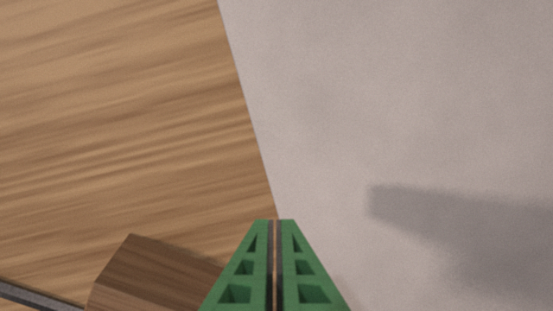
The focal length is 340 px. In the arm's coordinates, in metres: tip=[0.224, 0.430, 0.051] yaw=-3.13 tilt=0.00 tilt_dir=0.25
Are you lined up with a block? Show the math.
Block: pixel (151, 279)
Going straight down, the gripper lands at: (275, 174)
Offset right in the picture: about -0.048 m
Offset up in the picture: about -0.035 m
Picture right, in the arm's axes = (cos(yaw), sin(yaw)) = (cos(-3.13), sin(-3.13)) = (-1.000, -0.012)
Picture up, in the arm's axes = (-sin(yaw), cos(yaw)) = (0.012, -1.000)
Move = offset right * picture right + offset up * picture up = -0.048 * (-1.000, -0.012) + (-0.035) * (0.012, -1.000) = (0.048, 0.036) m
Target = tip + move = (0.224, 0.430) + (0.048, 0.036) = (0.272, 0.466) m
Length of the move = sqrt(0.048^2 + 0.036^2) = 0.060 m
Lined up (within 0.02 m)? 0.060 >= 0.02, so no
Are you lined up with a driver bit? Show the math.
Driver bit: pixel (34, 298)
Going straight down, the gripper lands at: (275, 174)
Offset right in the picture: about -0.112 m
Offset up in the picture: about -0.061 m
Picture right, in the arm's axes = (cos(yaw), sin(yaw)) = (cos(-3.13), sin(-3.13)) = (-1.000, -0.012)
Picture up, in the arm's axes = (-sin(yaw), cos(yaw)) = (0.012, -1.000)
Move = offset right * picture right + offset up * picture up = -0.112 * (-1.000, -0.012) + (-0.061) * (0.012, -1.000) = (0.111, 0.062) m
Target = tip + move = (0.224, 0.430) + (0.111, 0.062) = (0.335, 0.492) m
Length of the move = sqrt(0.111^2 + 0.062^2) = 0.127 m
Lined up (within 0.02 m)? 0.127 >= 0.02, so no
